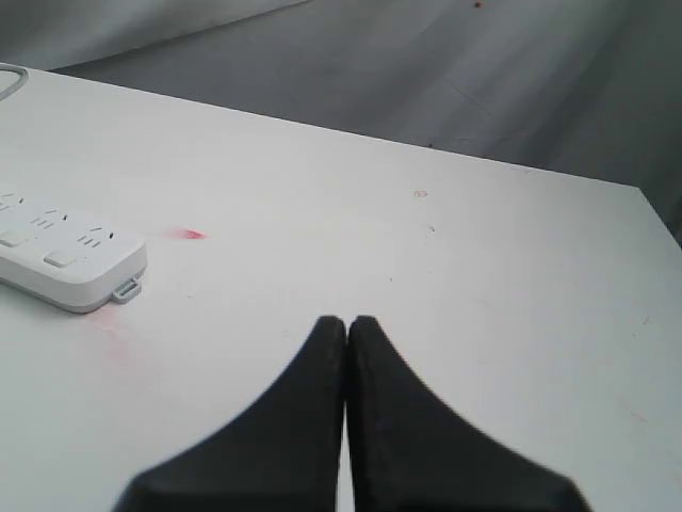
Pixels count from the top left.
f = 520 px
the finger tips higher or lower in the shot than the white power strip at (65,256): lower
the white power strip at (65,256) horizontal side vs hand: left
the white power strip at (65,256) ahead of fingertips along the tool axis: 234 mm
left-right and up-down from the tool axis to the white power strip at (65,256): left: 185 mm; down: 67 mm
